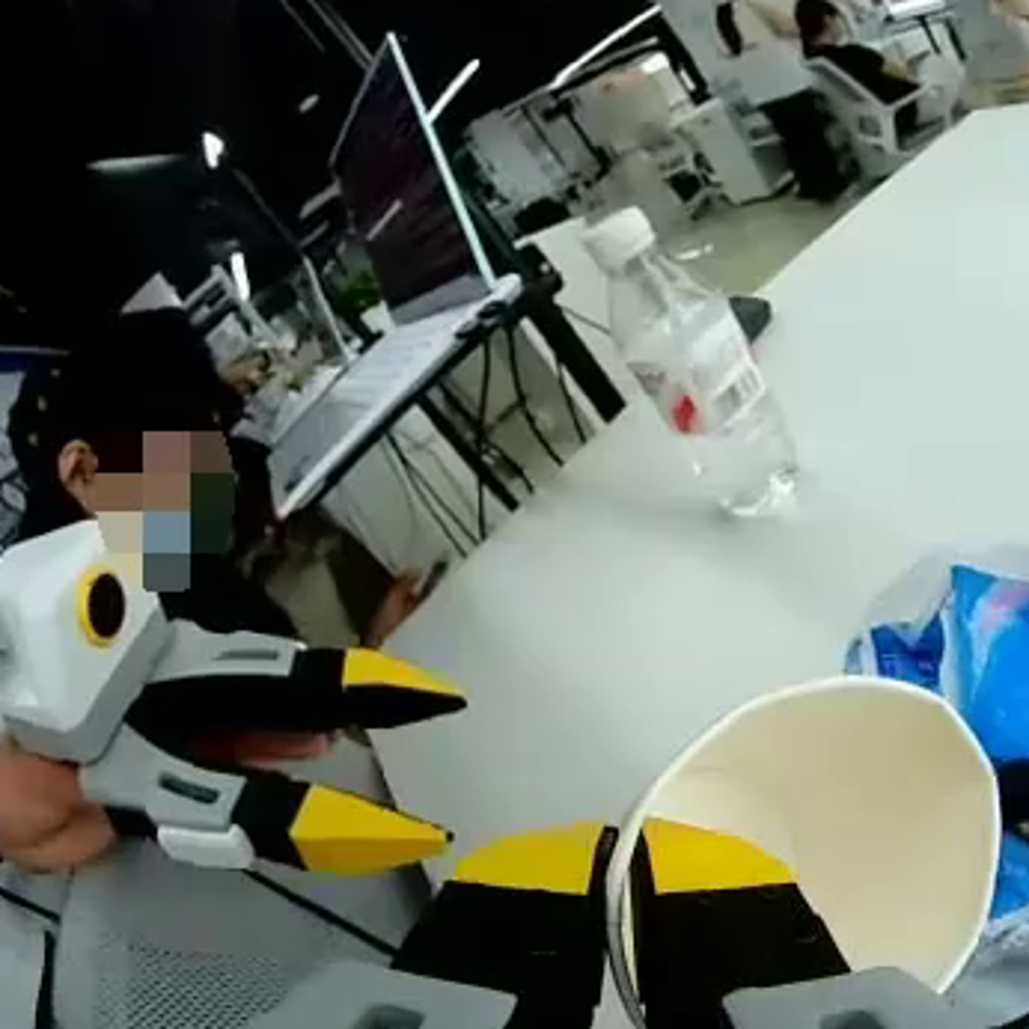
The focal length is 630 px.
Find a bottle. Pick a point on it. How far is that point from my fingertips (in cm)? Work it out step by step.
Where the fingertips would meet: at (657, 780), depth ≈ 12.8 cm
Bottle: at (676, 328), depth ≈ 28.1 cm
Ahead = object depth - fingertip depth = 28.1 - 12.8 = 15.3 cm
Right of the fingertips ≈ 2.2 cm
Down from the fingertips ≈ -14.6 cm
Straight-line distance = √(ahead² + right² + down²) = √(15.3² + 2.2² + (-14.6)²) = 21.3 cm
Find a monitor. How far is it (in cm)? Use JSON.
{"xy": [405, 206], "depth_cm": 50.9}
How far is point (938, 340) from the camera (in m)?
0.37
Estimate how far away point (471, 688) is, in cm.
37.5
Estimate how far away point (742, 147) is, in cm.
332.8
